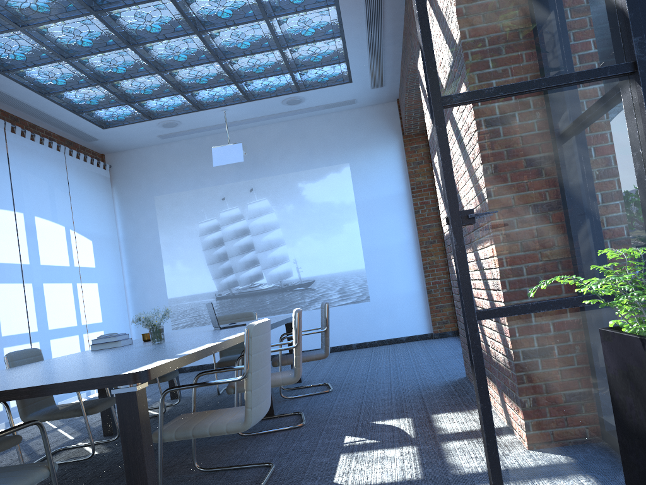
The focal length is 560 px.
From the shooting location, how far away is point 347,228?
9394mm

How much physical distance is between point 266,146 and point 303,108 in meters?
0.99

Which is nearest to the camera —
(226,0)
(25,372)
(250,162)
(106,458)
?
(25,372)

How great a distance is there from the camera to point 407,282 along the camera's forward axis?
9250mm

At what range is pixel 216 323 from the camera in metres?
5.60

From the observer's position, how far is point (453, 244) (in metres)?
2.14

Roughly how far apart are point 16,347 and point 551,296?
6.54 meters

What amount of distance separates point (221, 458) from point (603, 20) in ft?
11.0

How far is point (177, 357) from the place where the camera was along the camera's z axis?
9.36ft

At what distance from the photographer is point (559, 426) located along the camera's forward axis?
2.09 m

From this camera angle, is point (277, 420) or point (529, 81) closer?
point (529, 81)

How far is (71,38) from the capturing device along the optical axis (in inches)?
229

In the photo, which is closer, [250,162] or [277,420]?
[277,420]

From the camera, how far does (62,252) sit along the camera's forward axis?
26.2 feet

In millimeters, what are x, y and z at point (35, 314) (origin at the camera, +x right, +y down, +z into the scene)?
(-3696, 632, 7173)

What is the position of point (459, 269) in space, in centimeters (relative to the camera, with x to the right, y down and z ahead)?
(52, 2, 211)

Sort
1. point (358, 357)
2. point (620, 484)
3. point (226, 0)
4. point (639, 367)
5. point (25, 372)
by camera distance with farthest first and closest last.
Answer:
point (358, 357), point (226, 0), point (25, 372), point (620, 484), point (639, 367)

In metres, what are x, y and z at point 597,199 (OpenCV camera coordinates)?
(1.03, -0.24, 2.10)

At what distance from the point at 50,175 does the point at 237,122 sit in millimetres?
2965

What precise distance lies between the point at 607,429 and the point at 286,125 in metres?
8.24

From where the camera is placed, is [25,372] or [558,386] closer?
[558,386]

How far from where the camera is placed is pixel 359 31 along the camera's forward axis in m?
6.61

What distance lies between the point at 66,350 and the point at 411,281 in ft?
17.4
